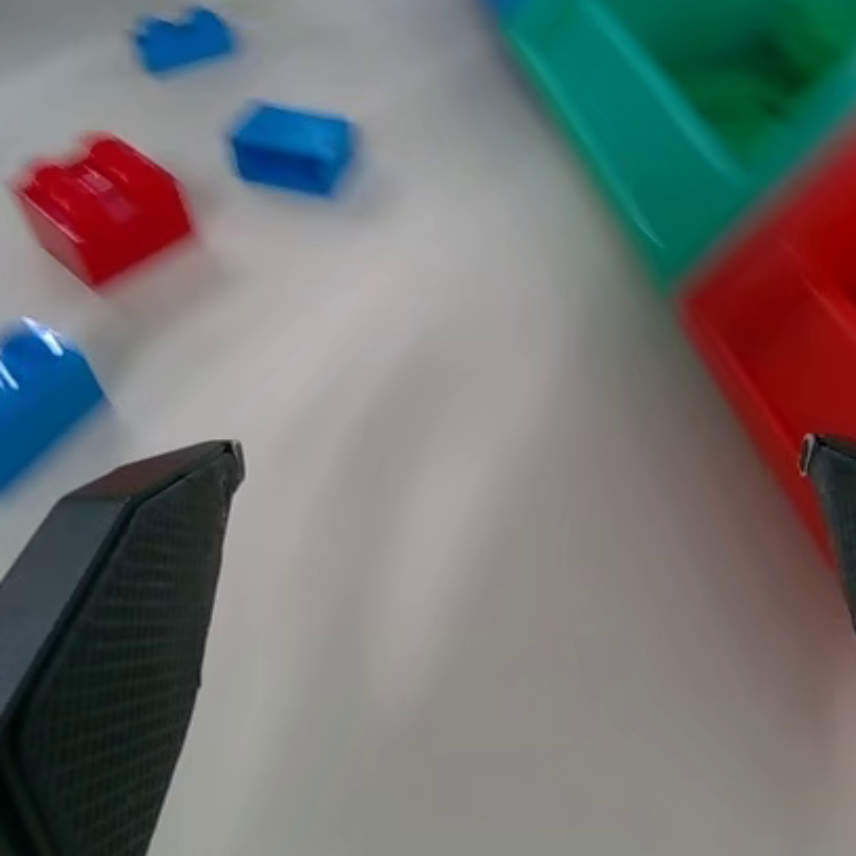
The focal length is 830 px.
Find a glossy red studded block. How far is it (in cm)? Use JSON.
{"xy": [104, 209], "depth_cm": 20.8}
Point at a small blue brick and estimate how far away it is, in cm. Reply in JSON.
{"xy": [15, 398], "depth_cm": 16.9}
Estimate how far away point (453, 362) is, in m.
0.201
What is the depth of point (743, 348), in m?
0.166
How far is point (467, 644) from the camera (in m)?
0.156
